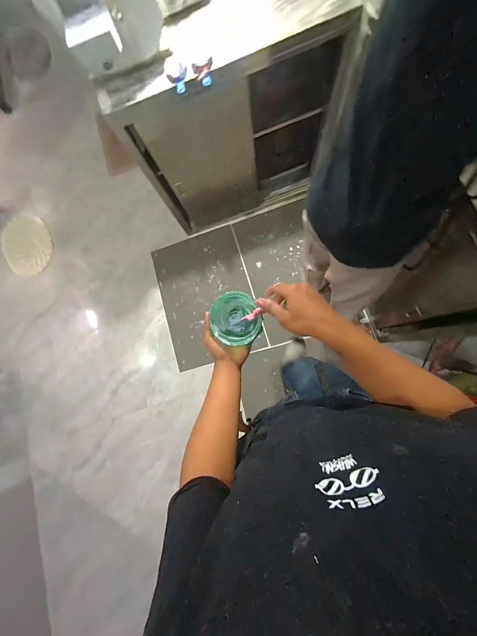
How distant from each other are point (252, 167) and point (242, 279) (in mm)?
616

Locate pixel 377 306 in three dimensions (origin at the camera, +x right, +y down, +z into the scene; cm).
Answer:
(72.5, -5.8, 127.8)

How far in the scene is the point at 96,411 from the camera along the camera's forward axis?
5.166 ft

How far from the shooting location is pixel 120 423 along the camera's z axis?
154.3cm

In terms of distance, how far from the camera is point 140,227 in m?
1.786

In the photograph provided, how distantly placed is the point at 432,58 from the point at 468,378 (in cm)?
125.3

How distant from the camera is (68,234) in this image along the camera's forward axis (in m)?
1.774

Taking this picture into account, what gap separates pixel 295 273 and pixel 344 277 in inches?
25.48

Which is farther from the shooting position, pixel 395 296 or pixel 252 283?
pixel 252 283

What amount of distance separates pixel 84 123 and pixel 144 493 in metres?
2.741

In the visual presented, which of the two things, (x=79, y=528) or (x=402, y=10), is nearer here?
(x=402, y=10)

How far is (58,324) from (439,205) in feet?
6.827

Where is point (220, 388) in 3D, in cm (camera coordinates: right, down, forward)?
(-3.8, 14.9, 51.6)

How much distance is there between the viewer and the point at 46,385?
1599mm

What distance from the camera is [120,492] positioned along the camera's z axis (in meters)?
1.410

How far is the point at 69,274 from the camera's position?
1.686 m

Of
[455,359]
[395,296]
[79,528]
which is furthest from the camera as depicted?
[79,528]

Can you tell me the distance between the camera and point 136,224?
1.791 m

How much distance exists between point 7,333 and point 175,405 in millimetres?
1229

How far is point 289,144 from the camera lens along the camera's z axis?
124.7 cm

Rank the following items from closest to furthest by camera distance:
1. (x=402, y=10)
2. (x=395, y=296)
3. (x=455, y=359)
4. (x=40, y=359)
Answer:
(x=402, y=10)
(x=395, y=296)
(x=455, y=359)
(x=40, y=359)

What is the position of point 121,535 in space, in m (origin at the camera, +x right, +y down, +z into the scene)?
(-0.634, 1.175, 1.317)

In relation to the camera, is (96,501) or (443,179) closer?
(443,179)
